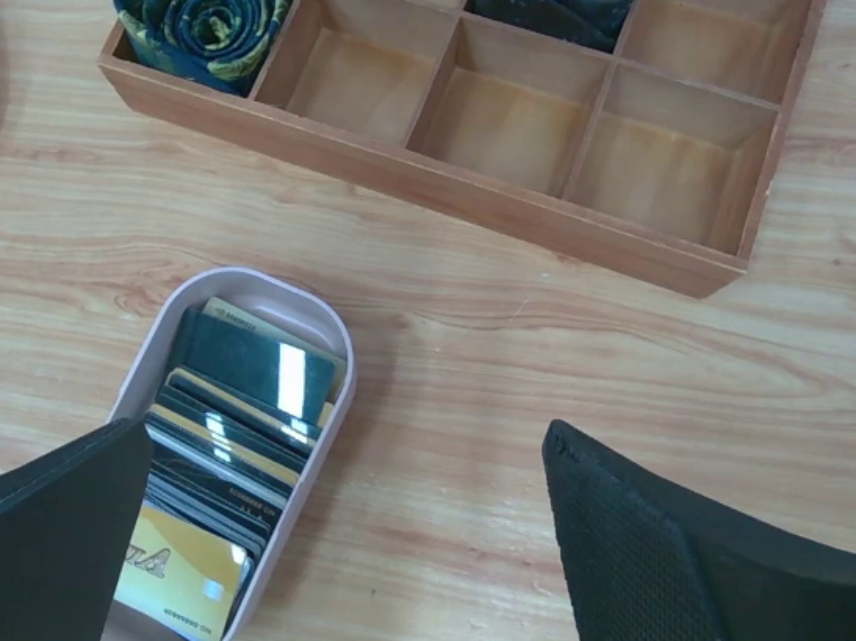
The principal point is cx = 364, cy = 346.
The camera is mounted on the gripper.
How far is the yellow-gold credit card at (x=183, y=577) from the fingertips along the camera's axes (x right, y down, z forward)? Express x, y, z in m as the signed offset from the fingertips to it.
(-0.077, 0.087, 0.161)

